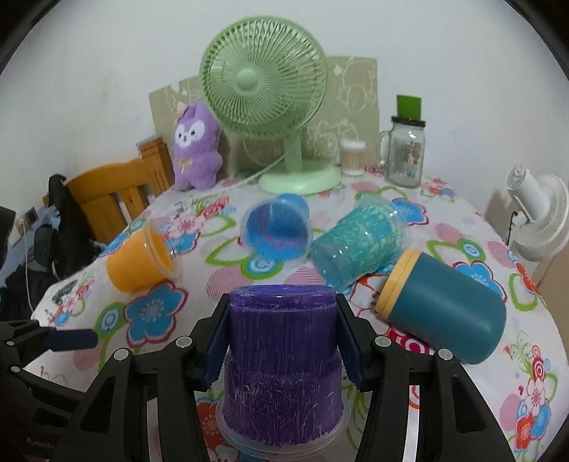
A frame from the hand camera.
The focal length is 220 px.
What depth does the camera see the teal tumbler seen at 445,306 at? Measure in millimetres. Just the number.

117

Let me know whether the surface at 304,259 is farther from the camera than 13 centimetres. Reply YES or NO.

YES

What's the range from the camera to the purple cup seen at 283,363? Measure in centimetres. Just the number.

7.3

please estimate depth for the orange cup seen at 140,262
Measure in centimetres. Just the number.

20.0

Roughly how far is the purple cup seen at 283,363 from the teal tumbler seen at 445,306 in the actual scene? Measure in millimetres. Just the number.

122

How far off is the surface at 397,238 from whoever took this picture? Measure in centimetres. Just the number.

18.5

